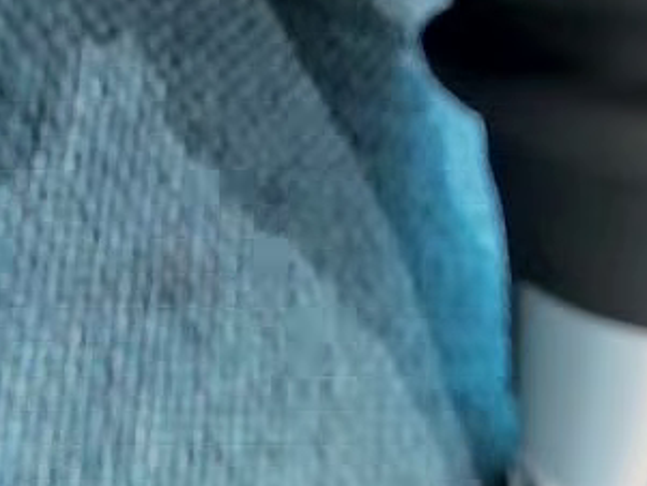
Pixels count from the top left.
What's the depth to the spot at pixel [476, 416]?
Around 3.7 inches

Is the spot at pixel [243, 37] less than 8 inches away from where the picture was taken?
Yes

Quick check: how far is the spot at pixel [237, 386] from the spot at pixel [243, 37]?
Around 1.8 inches

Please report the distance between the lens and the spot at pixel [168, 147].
Around 3.2 inches

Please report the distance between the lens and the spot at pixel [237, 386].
Around 3.4 inches

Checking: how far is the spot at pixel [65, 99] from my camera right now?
Around 3.2 inches

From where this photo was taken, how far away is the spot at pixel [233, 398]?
Around 3.3 inches

